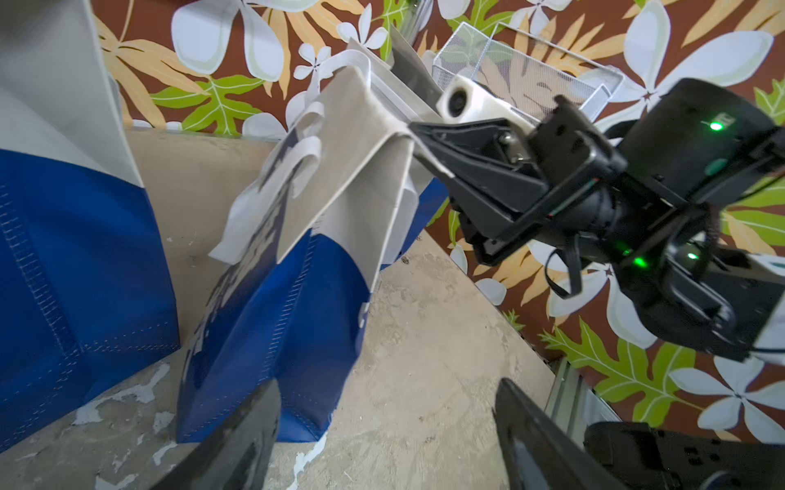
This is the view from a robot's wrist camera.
How far does the bag at [88, 320] lie from the point of view of this shot, in cm? Return JSON.
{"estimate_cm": 18.6}
how much to nudge the hand left or right for the bag at [88, 320]
Measure in cm. Return JSON. Positive means right.
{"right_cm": -20.4}
